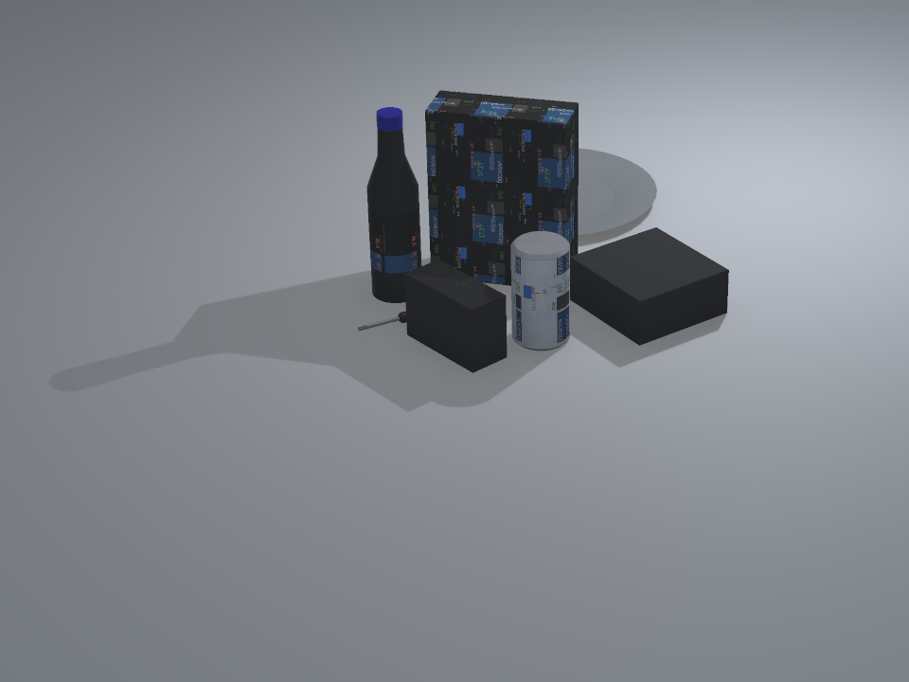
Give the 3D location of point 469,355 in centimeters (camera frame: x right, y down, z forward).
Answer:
(1.6, 1.6, 239.6)

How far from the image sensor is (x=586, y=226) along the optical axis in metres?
2.680

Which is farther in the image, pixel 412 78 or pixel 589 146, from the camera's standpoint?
pixel 412 78

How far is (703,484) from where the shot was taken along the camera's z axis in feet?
7.215

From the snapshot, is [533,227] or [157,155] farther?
[157,155]

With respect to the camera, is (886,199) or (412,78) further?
(412,78)

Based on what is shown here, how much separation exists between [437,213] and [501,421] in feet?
1.128

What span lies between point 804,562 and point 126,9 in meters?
1.731

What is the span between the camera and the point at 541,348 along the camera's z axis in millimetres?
2435

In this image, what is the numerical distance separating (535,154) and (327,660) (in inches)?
29.48

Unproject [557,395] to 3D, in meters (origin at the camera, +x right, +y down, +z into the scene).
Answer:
(0.112, 0.059, 2.357)

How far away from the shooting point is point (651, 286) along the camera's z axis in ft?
8.024

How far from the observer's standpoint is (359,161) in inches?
113.77

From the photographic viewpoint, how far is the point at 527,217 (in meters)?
2.524

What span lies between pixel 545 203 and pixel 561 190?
26mm

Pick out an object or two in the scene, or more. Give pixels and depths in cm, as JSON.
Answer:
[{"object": "bottle", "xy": [392, 211], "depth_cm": 248.7}]

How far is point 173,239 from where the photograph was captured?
106.55 inches

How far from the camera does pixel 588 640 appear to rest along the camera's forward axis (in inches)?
78.05
